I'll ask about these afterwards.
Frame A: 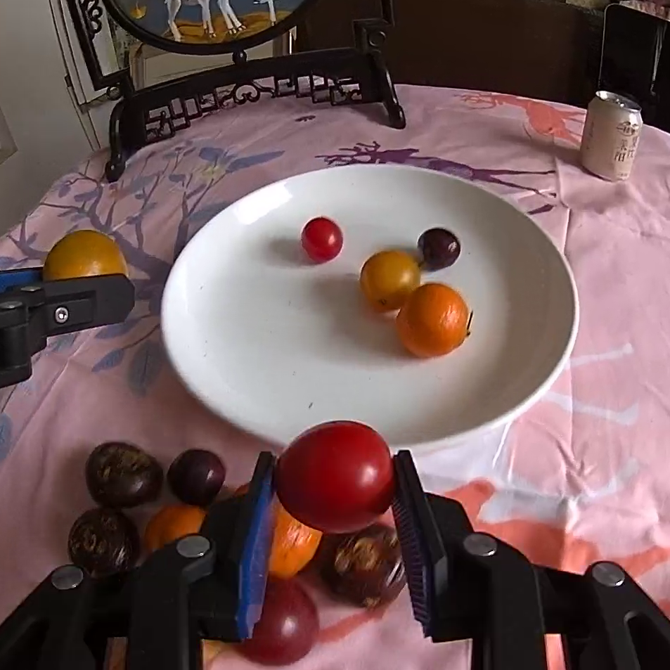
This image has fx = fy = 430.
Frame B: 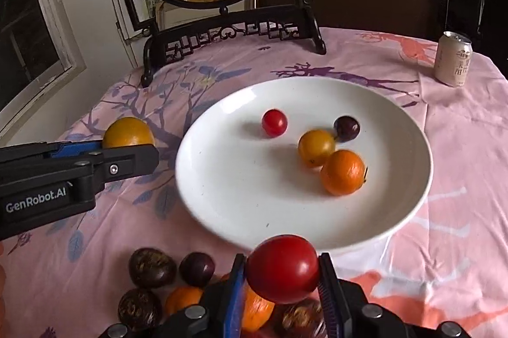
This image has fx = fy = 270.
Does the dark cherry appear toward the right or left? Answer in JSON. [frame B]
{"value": "left"}
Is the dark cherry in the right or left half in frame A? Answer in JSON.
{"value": "left"}
